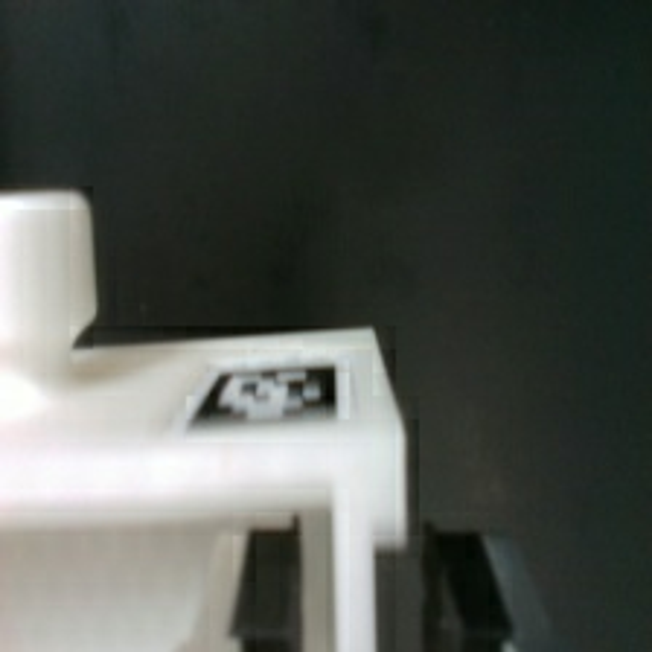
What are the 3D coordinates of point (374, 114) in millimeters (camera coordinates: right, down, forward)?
(12, -31, 123)

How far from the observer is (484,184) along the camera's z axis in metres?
0.125

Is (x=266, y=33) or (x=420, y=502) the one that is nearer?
(x=266, y=33)

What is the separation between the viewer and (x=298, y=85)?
0.399 ft

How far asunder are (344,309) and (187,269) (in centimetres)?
4.5

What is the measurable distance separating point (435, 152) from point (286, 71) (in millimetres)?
41

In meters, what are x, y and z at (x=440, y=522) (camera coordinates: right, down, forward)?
(0.034, 0.035, 0.144)

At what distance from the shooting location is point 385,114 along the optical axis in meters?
0.123

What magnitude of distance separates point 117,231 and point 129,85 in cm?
2.3

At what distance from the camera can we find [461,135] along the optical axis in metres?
0.123

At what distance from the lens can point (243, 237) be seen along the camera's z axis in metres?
0.129

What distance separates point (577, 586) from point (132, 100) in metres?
0.156

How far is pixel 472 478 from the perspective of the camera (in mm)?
141

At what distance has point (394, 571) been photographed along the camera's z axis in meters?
0.147

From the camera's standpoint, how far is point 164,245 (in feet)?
0.425

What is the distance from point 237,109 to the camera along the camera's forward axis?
123 millimetres

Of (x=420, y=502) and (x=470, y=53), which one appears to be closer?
(x=470, y=53)

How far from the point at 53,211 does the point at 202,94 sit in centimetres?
6.1

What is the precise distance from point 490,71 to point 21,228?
0.106m

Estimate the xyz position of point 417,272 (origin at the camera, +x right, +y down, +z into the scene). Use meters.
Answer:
(0.025, -0.008, 0.130)
